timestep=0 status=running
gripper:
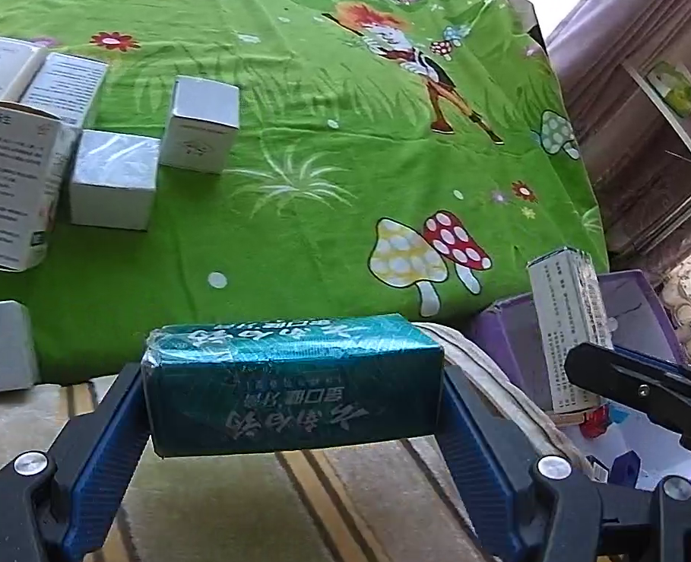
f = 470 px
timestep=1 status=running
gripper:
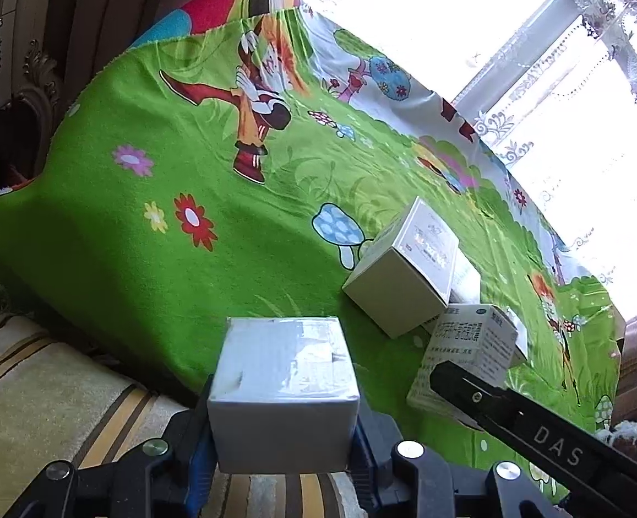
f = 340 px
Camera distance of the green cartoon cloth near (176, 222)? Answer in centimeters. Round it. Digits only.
17
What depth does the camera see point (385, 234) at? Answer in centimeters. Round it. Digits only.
25
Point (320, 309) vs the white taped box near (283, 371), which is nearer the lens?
white taped box near (283, 371)
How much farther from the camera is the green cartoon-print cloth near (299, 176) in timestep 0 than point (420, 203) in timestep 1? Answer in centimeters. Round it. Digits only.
5
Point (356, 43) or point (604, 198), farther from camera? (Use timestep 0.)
point (604, 198)
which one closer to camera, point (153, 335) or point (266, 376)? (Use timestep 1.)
point (266, 376)
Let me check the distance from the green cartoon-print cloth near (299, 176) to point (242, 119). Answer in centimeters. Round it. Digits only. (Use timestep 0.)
6
